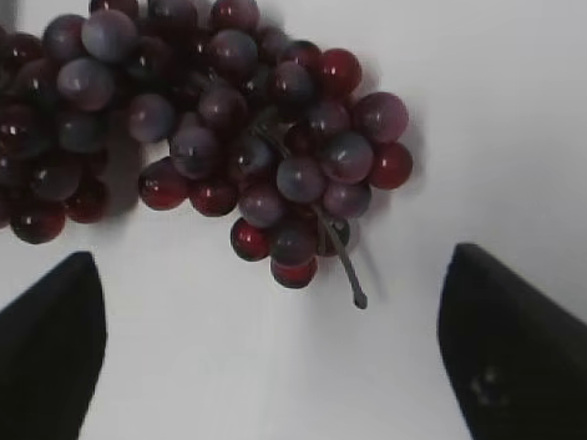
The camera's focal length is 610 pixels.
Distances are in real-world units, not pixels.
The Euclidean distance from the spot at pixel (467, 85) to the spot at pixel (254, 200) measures 9.9 cm.
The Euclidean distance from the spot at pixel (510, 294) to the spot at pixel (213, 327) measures 17.6 cm.
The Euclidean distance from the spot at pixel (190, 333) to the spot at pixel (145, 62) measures 11.6 cm.
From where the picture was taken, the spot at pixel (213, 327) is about 25.8 cm away.
